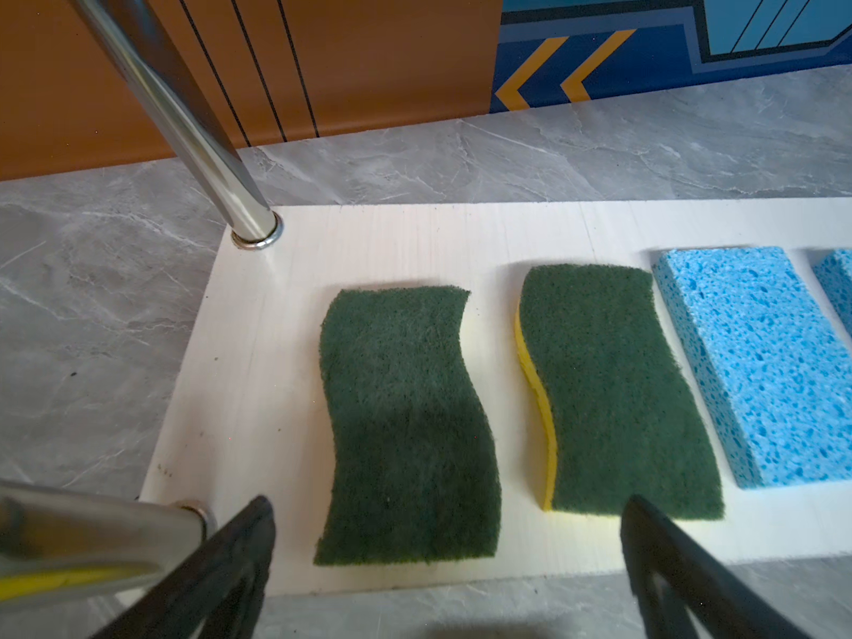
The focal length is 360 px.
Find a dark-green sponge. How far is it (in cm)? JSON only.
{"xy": [417, 489], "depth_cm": 13.9}
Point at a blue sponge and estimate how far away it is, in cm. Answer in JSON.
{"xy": [804, 427], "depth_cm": 16.5}
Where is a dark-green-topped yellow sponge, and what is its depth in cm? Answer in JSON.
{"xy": [623, 424], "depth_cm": 15.1}
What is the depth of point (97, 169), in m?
0.34
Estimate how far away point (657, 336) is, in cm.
17.1
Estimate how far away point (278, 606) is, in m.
0.19
